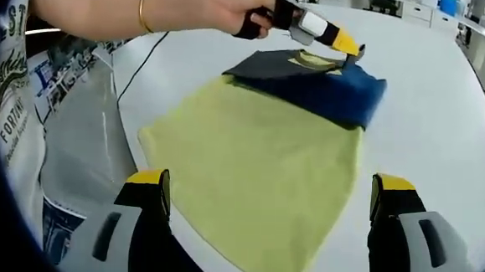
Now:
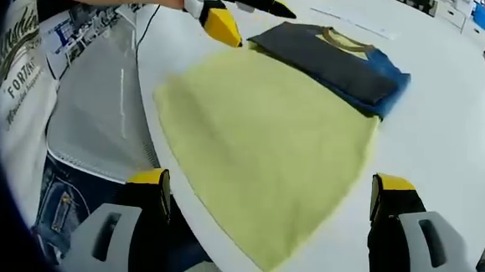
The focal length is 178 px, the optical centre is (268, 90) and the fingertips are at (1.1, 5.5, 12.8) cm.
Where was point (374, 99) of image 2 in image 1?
[353, 111]
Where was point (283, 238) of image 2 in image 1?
[291, 259]
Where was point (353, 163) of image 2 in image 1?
[343, 179]
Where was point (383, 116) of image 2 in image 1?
[365, 126]
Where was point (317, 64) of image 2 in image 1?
[294, 88]
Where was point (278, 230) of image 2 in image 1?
[284, 252]
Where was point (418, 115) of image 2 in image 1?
[400, 117]
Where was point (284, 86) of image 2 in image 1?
[264, 114]
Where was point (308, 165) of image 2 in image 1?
[300, 187]
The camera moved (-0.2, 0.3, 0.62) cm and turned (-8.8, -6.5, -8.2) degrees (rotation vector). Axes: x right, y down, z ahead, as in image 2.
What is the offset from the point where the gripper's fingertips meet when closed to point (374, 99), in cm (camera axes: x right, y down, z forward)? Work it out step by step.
Match in image 1: (353, 111)
Lens distortion: too large to triangulate
Estimated depth ≈ 24.4 cm
Right of the camera ≈ 16.6 cm
Down from the camera ≈ 1.3 cm
From the fingertips = (right, down, depth) - fingertips = (16.6, 1.3, 24.4) - (1.1, 5.5, 12.8) = (15.5, -4.2, 11.6) cm
Would the fingertips close on that exact spot? no
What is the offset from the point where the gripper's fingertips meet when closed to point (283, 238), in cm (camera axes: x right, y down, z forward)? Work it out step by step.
Match in image 1: (291, 259)
Lens distortion: too large to triangulate
Estimated depth ≈ 13.5 cm
Right of the camera ≈ 1.6 cm
Down from the camera ≈ 15.3 cm
From the fingertips = (right, down, depth) - fingertips = (1.6, 15.3, 13.5) - (1.1, 5.5, 12.8) = (0.5, 9.8, 0.7) cm
Would the fingertips close on that exact spot? no
